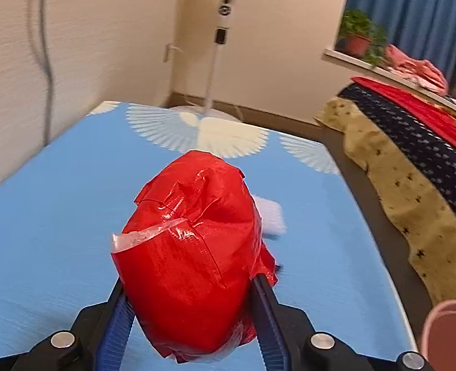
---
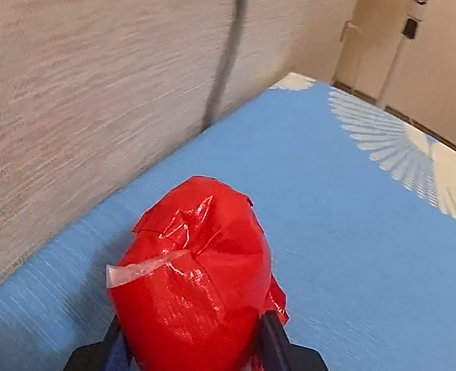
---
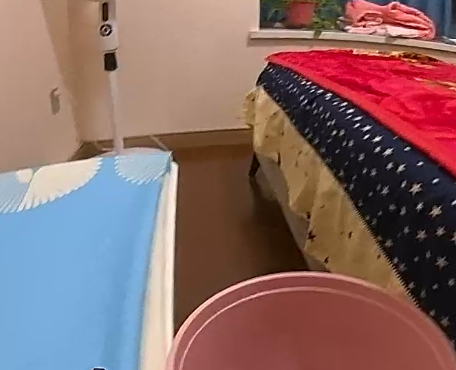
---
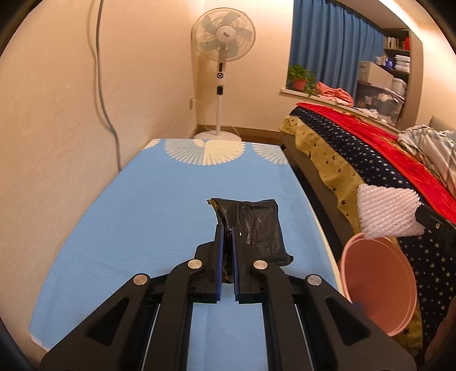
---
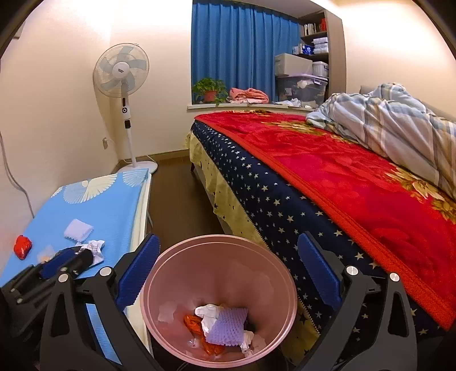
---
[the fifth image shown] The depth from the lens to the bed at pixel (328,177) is 25.8 cm.
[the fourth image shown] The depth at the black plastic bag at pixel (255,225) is 13.5 cm.
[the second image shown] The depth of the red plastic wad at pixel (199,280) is 10.1 cm.
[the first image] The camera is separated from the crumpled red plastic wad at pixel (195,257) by 10.2 cm.
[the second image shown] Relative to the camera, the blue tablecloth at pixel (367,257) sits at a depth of 21.0 cm.
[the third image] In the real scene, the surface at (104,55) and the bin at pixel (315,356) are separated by 135.3 cm, point to point.
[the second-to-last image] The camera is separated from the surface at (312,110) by 82.6 cm.
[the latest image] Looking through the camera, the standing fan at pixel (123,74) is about 87.9 cm away.
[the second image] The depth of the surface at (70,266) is 14.7 cm.
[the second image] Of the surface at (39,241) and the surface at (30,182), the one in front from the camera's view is the surface at (30,182).
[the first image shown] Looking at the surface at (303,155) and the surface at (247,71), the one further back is the surface at (247,71).
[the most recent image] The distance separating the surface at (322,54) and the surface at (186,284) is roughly 290.3 cm.
